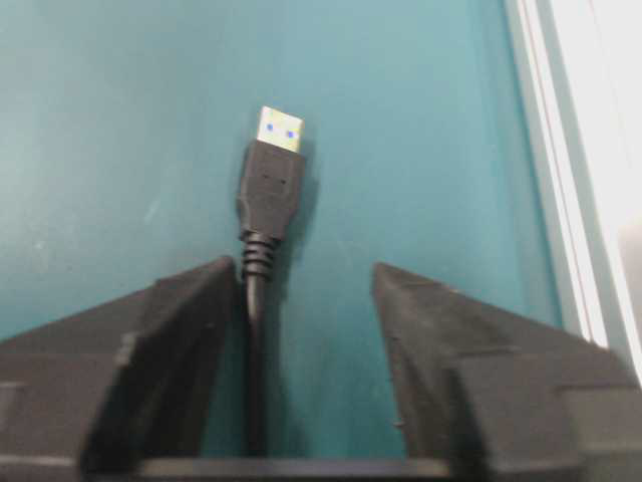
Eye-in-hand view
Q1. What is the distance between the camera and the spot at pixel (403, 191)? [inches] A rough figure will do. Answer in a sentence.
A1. The range from the camera to the spot at pixel (403, 191) is 7 inches.

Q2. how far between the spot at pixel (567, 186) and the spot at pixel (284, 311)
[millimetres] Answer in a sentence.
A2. From the spot at pixel (567, 186) to the spot at pixel (284, 311) it is 79 millimetres.

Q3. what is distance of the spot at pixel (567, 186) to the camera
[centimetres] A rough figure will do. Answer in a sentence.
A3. In this image, the depth of the spot at pixel (567, 186) is roughly 17 centimetres.

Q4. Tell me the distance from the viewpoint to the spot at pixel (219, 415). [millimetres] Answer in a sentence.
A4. The z-distance from the camera to the spot at pixel (219, 415) is 146 millimetres.

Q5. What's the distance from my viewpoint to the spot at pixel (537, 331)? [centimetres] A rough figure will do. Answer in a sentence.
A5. Measured from the camera, the spot at pixel (537, 331) is 10 centimetres away.

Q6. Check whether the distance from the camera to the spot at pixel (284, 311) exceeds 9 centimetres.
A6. yes

